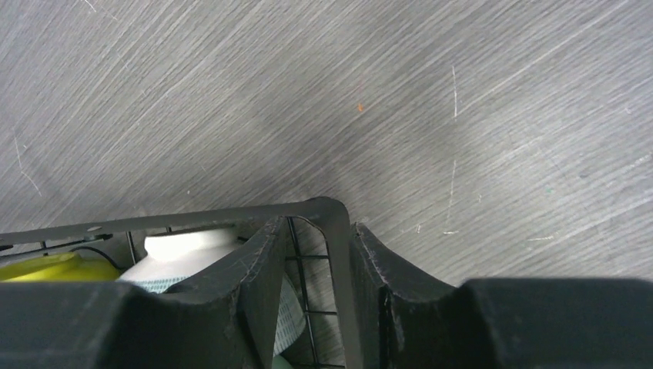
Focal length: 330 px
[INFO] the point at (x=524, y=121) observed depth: 7.0 inches
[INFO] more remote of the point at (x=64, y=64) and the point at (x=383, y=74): the point at (x=64, y=64)
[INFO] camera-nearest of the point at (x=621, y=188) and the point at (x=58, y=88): the point at (x=621, y=188)
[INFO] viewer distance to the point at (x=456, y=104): 7.4 inches
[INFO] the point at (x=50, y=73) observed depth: 10.4 inches
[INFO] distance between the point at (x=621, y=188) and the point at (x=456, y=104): 3.7 inches
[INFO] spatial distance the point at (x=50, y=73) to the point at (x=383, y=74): 10.5 inches
